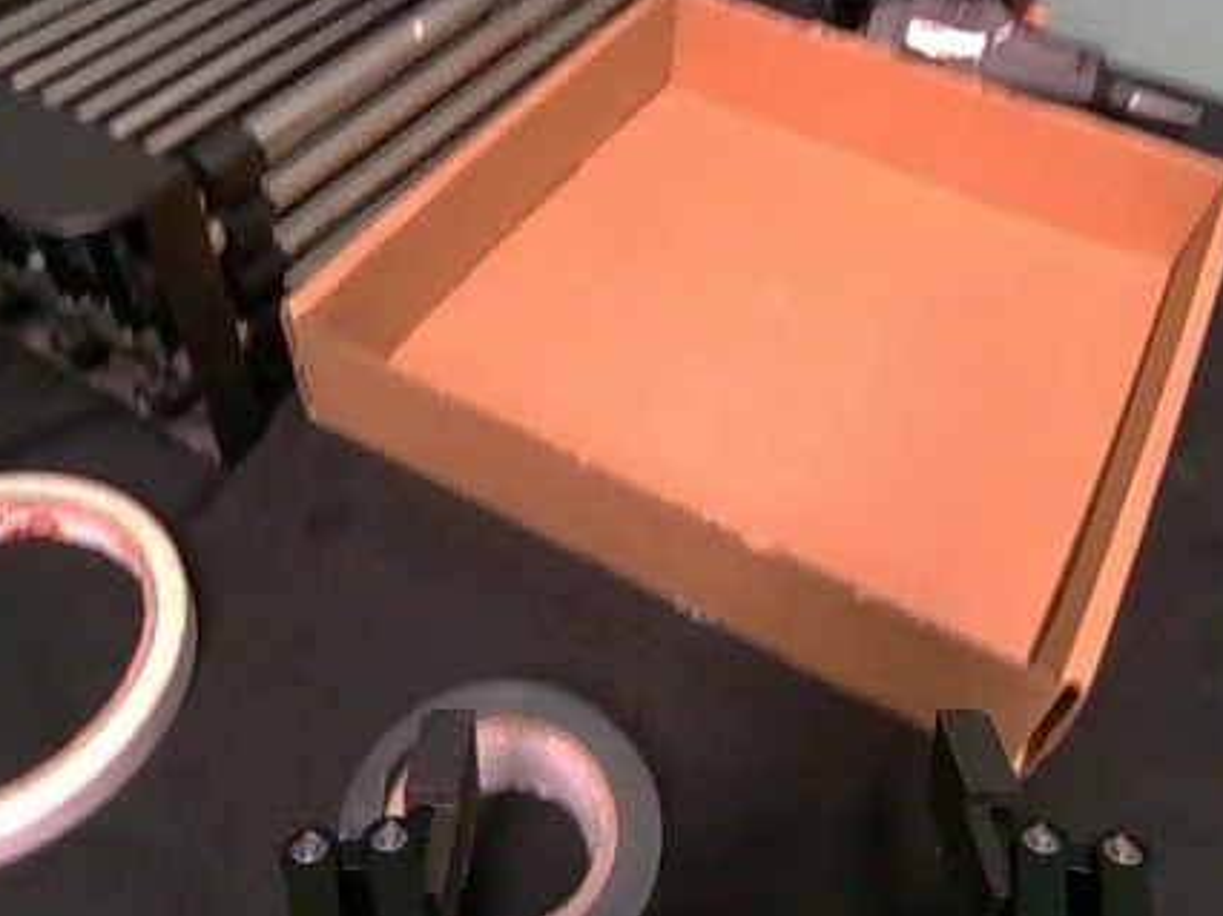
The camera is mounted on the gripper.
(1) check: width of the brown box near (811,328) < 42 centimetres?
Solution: yes
